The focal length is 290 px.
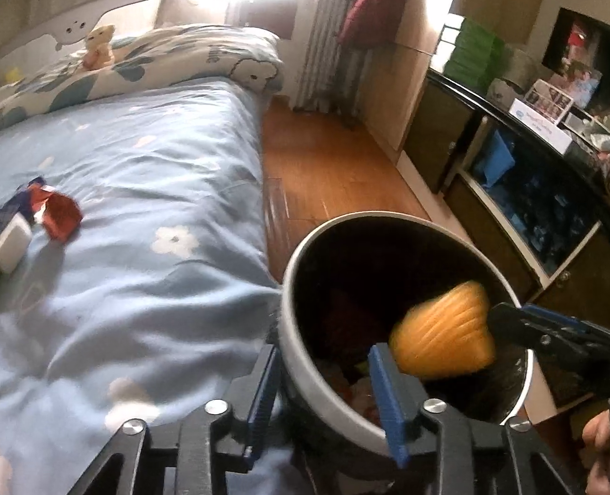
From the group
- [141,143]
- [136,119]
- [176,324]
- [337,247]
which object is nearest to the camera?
[176,324]

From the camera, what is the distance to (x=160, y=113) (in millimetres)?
482

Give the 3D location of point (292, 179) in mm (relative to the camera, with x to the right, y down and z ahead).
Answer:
(-60, -316, 1331)

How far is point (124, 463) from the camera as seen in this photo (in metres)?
0.047

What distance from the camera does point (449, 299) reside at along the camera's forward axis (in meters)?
0.172

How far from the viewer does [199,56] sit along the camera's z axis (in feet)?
2.192

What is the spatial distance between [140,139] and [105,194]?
0.170 m

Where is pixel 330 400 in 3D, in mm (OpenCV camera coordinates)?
(12, 75, 129)

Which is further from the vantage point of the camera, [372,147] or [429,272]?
[372,147]

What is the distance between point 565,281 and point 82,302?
102.3 cm

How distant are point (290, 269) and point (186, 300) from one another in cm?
8.6

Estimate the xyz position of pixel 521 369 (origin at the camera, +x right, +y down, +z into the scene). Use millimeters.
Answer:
(160, 86, 157)

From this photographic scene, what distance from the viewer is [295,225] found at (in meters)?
1.095

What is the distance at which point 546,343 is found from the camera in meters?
0.098

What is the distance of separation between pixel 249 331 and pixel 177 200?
0.500 ft

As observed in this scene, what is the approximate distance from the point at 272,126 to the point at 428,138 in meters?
0.970

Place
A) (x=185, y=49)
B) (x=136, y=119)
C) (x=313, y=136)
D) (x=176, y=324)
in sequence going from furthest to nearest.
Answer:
(x=313, y=136) → (x=185, y=49) → (x=136, y=119) → (x=176, y=324)

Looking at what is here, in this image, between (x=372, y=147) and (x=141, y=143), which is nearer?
(x=141, y=143)

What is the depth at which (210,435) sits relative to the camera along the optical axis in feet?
0.204

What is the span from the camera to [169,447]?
0.059 meters

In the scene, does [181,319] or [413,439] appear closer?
[413,439]

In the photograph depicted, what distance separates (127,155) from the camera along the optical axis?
0.342 metres

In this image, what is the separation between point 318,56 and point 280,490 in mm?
2171
